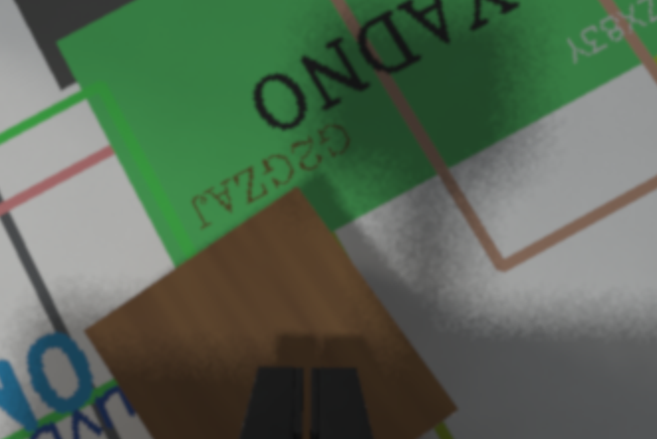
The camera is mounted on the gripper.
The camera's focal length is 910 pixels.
Work out how far left or right the block is from the claw. Answer in metres. Tell me briefly.
Answer:
Roughly 0.008 metres left for the block.
Work out how far left or right the point at column 231, row 406 is from the claw. Answer in metres. Tell me briefly.
Answer:
Roughly 0.011 metres left for the point at column 231, row 406.
Where along the depth axis is the block, counting from the camera? Answer in metres. Tell me briefly.
Answer:
Somewhere near 0.140 metres.
As viewed from the wrist camera, by how much is the block above or below the gripper's line? Answer in metres. Tell me briefly.
Answer:
0.004 metres up in the tool frame.
